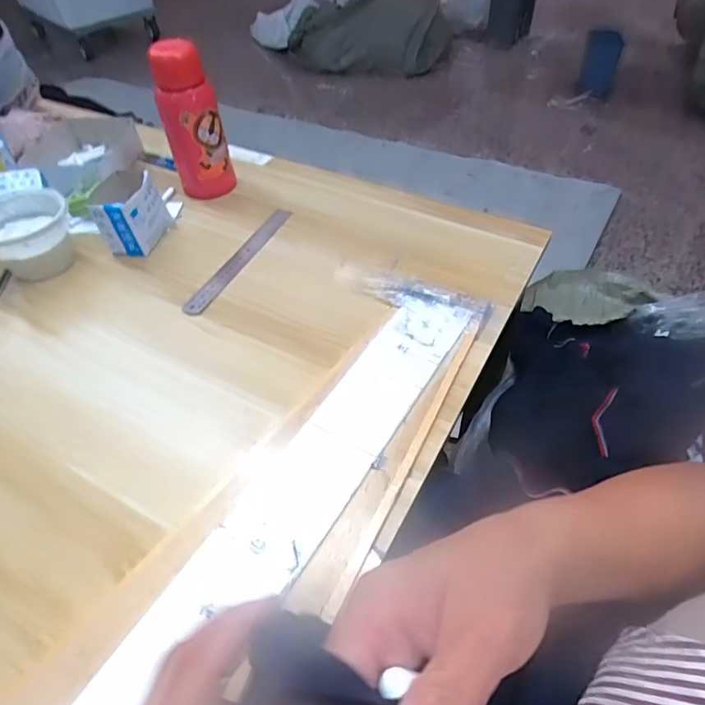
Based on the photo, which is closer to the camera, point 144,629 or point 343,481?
point 144,629

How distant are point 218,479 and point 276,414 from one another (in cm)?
8.2

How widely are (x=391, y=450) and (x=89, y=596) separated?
0.868ft

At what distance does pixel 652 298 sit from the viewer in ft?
2.873

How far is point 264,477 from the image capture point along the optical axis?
46.2cm

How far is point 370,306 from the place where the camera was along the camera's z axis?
2.010 feet

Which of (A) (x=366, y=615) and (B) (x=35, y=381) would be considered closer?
(A) (x=366, y=615)

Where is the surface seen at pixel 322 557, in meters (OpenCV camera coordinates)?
(-0.023, 0.162, 0.409)

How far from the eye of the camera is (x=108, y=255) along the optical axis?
2.283 feet

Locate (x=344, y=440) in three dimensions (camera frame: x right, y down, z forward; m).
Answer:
(-0.007, 0.082, 0.482)

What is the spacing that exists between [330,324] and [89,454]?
0.903ft

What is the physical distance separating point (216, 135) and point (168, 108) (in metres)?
0.067

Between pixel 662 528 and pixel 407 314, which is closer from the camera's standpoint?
pixel 662 528

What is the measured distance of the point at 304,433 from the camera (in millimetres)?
490

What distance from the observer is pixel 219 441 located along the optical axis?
0.493m

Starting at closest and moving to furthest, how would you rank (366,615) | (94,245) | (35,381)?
(366,615) < (35,381) < (94,245)

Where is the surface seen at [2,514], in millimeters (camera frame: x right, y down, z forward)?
(-298, 138, 453)

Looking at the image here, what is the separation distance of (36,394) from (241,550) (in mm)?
287

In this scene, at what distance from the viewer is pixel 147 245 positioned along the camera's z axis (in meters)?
0.687

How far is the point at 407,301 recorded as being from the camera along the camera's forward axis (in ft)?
1.956

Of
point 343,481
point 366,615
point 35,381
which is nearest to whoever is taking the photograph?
point 366,615

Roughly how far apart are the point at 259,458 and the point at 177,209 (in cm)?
44.7

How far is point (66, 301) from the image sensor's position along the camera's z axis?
637mm
